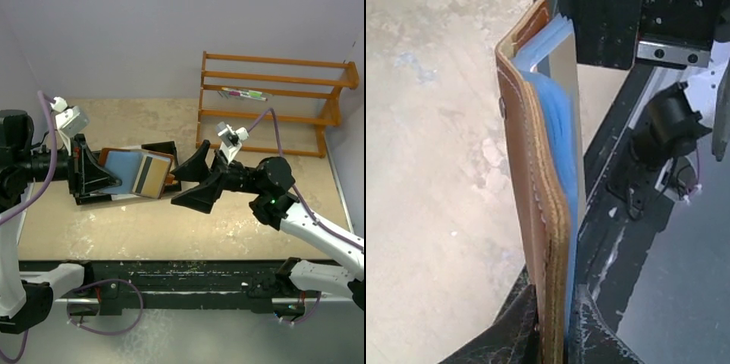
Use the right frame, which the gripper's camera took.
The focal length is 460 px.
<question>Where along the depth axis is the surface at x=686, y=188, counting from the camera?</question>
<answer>approximately 729 mm</answer>
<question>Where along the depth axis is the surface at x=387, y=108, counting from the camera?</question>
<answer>approximately 622 mm</answer>
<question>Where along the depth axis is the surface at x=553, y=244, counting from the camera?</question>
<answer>approximately 86 mm</answer>
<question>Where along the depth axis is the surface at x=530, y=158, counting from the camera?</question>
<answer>approximately 98 mm</answer>
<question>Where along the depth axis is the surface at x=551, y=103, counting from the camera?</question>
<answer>approximately 111 mm</answer>
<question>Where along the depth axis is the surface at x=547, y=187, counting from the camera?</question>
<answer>approximately 91 mm</answer>
